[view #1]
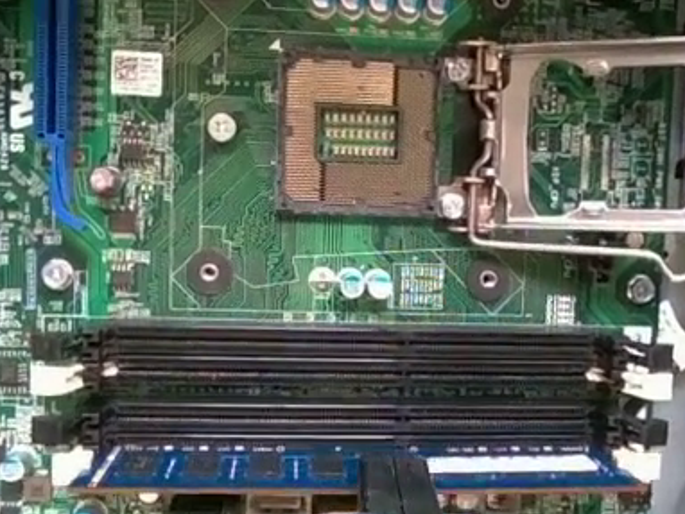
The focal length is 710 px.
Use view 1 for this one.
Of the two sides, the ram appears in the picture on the left.
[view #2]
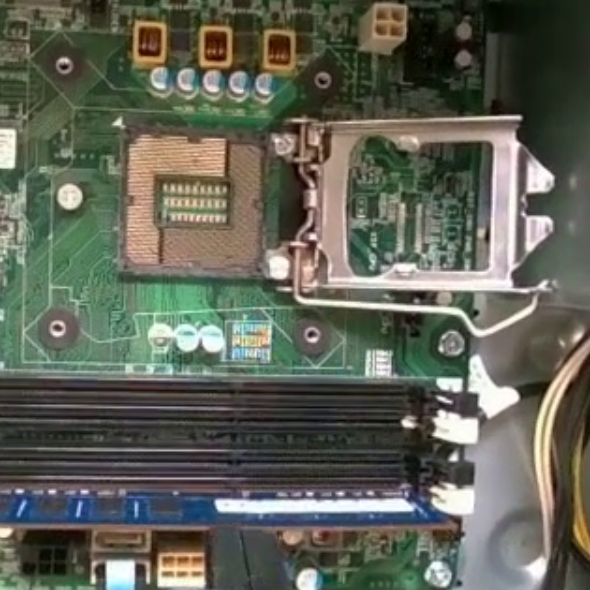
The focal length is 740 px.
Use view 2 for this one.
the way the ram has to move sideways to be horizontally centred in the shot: right.
